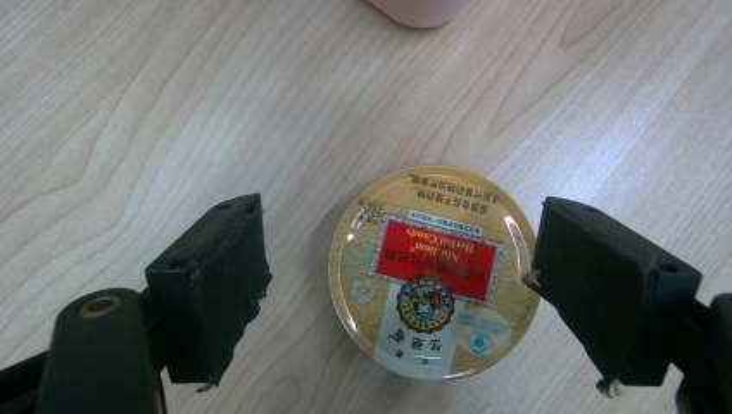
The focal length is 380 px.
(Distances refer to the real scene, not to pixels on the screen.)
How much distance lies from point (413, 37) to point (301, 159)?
0.070m

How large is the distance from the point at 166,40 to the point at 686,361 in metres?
0.196

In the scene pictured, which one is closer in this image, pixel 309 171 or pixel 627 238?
pixel 627 238

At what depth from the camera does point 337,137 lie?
0.499 ft

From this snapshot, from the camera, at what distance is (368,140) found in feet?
0.497

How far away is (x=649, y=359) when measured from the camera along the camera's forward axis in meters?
0.067

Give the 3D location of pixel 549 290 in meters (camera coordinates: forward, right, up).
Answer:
(0.092, 0.045, -0.021)

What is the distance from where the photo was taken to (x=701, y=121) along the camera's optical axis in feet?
0.489

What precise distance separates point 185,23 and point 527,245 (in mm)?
164

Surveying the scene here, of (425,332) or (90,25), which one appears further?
(90,25)

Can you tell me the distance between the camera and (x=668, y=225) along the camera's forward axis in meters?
0.144

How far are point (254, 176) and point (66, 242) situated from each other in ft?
0.263

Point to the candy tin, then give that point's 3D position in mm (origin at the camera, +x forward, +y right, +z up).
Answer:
[435, 273], at (122, 23, -21)

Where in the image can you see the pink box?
(418, 9)

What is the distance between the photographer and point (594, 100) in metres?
0.151

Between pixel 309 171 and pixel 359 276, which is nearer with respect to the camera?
pixel 359 276

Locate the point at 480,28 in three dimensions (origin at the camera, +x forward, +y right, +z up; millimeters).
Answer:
(156, 48, 75)

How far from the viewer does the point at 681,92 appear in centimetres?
15.1

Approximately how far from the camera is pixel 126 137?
0.154 metres
